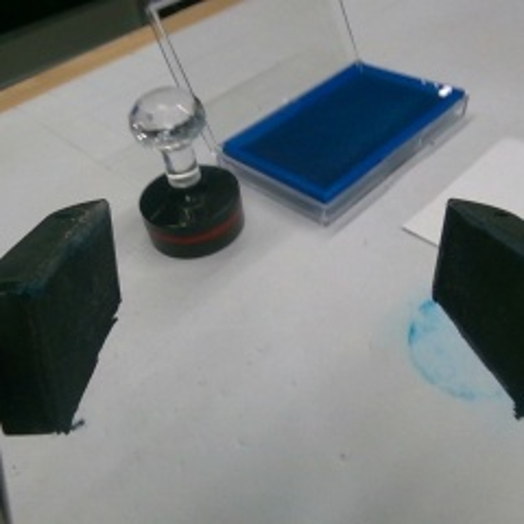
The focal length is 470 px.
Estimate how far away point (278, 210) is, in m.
0.259
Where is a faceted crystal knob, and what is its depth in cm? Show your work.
Position in the image: (167, 114)
Endpoints: (167, 88), (167, 177)
Size in pixels = 177 − 88 = 89 px
True size ≈ 4.1 cm
Distance from the camera = focal length × true size / size in pixels = 470 × 4.1 / 89 = 21.7 cm
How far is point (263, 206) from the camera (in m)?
0.264
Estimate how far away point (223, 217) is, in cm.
23.4
